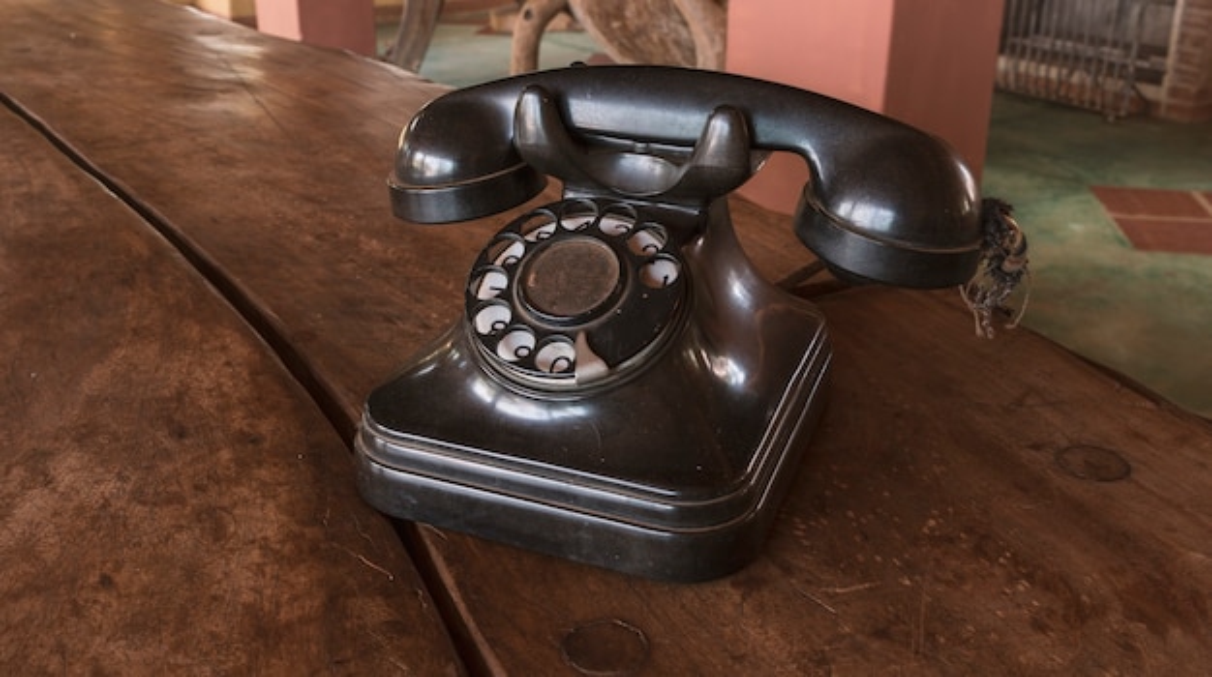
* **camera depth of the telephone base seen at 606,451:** 25.7 inches
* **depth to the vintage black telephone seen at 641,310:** 26.6 inches
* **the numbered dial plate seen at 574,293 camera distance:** 27.1 inches
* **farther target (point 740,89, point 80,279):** point 80,279
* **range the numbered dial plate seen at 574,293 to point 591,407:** 1.9 inches
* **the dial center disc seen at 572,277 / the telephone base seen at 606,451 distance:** 3.0 inches
